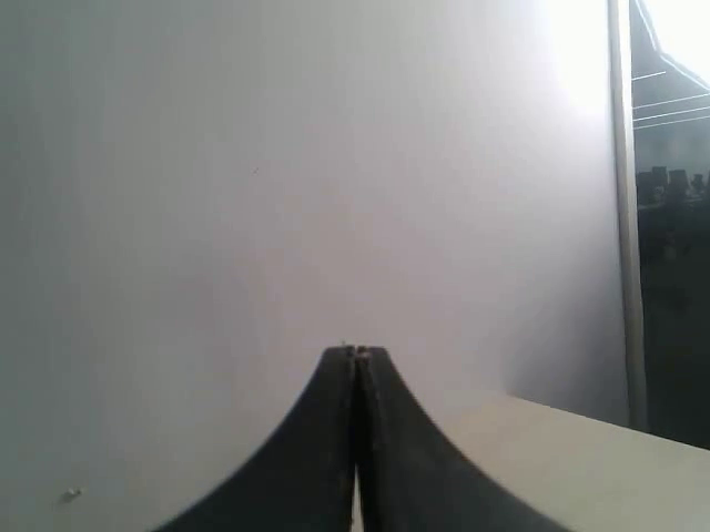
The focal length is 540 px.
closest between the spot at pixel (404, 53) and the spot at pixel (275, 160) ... the spot at pixel (275, 160)
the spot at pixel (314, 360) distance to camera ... 0.869 m
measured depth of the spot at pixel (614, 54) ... 1.261 m
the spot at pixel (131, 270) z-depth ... 0.701 m
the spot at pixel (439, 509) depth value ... 0.062 m
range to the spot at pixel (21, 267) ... 0.632 m
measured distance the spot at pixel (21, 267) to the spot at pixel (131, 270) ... 0.119 m
